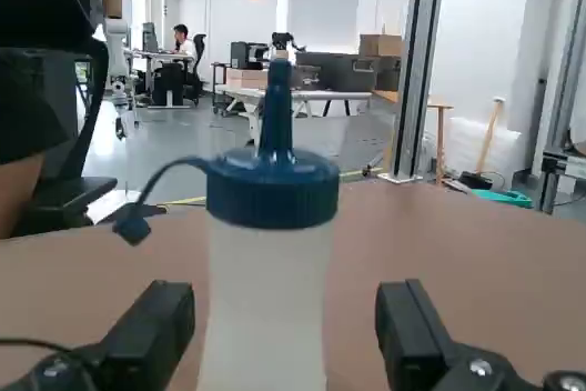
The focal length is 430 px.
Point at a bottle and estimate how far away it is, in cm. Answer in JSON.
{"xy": [264, 326], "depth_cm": 16.7}
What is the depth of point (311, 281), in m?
0.169
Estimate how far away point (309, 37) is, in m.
5.580
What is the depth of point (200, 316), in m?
0.331
